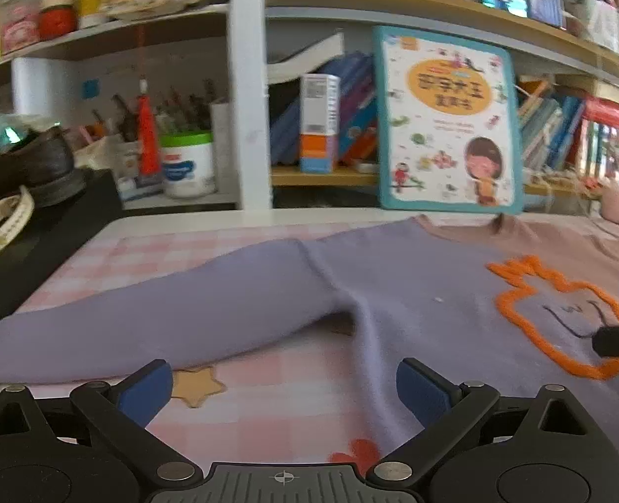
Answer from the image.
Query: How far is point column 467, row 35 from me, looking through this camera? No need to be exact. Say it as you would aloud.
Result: Twenty-one inches
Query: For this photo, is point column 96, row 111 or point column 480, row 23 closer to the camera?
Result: Point column 480, row 23
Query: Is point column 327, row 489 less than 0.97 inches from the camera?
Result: No
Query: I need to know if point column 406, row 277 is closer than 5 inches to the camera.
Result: No
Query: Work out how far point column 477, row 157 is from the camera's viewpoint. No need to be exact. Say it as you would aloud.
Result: Twenty inches
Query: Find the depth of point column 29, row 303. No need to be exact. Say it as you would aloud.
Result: Eleven inches
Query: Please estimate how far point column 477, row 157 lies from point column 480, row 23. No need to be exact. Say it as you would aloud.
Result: Ten inches
